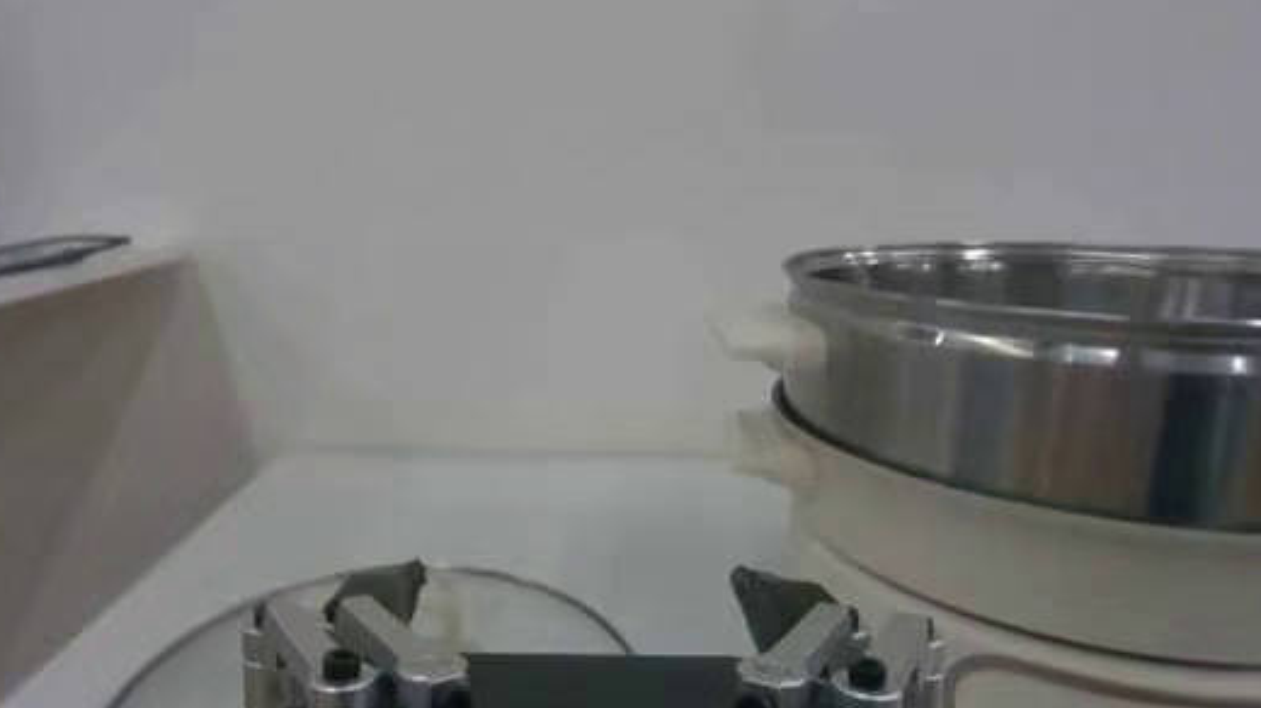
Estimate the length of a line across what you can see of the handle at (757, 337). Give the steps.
Actual size ≈ 5.2 cm
Opposite edges: (714, 337), (823, 337)
Apparent size = 823 - 714 = 109 px
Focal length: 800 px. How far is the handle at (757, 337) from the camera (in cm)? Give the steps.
Depth = focal length × actual size / apparent size = 800 × 5.2 / 109 = 38.2 cm
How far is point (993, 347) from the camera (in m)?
0.296
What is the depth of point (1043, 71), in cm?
65.6
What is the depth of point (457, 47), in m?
0.676
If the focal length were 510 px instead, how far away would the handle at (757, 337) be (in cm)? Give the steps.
Depth = focal length × actual size / apparent size = 510 × 5.2 / 109 = 24.3 cm
